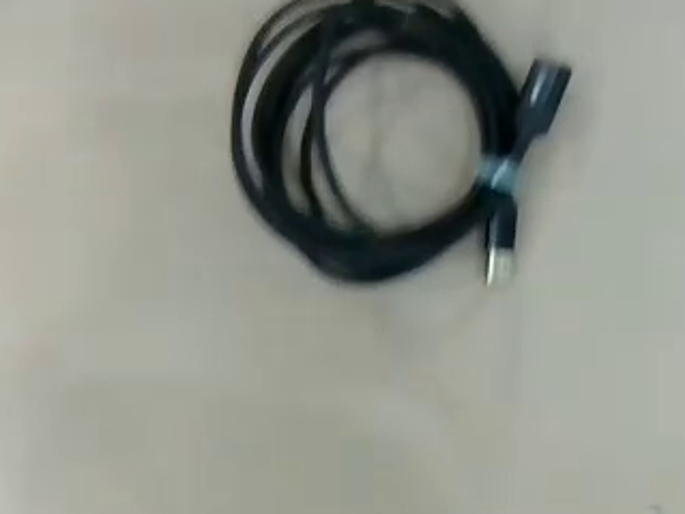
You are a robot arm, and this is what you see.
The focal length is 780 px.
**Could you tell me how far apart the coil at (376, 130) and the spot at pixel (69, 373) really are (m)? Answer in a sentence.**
I'd say 0.196 m.

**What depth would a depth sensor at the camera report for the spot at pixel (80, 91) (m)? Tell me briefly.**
0.388 m, roughly.

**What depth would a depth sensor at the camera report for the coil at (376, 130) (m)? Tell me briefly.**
Estimated at 0.352 m.

